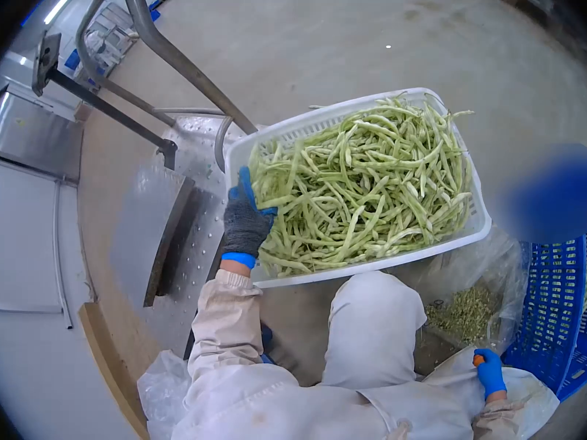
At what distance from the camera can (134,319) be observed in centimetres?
113.1

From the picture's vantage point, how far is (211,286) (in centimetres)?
31.6

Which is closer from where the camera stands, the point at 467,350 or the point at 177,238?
the point at 467,350

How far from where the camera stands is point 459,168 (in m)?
0.40

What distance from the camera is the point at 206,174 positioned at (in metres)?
0.81

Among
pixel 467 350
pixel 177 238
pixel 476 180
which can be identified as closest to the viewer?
pixel 476 180

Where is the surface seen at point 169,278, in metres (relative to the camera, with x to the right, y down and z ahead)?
(-0.501, 0.228, 0.793)

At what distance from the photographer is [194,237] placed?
2.531 feet

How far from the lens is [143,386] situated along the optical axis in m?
0.54

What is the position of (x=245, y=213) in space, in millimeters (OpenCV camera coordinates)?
(-79, -11, 365)

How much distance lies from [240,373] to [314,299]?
601 millimetres

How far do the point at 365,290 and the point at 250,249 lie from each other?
0.19m

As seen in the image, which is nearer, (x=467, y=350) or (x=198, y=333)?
(x=198, y=333)

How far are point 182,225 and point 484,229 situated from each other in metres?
0.94

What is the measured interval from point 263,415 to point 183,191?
719 mm

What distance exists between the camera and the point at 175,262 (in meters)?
0.80

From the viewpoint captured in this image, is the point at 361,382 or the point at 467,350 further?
the point at 467,350

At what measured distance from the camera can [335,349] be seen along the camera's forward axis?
32.2cm

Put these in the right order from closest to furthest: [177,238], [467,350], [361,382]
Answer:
1. [361,382]
2. [467,350]
3. [177,238]

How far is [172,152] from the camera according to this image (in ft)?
2.51

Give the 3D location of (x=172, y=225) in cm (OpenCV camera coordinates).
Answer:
(-42.1, 1.4, 70.7)

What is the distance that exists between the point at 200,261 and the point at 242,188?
479 mm

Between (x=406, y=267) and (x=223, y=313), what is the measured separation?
637mm
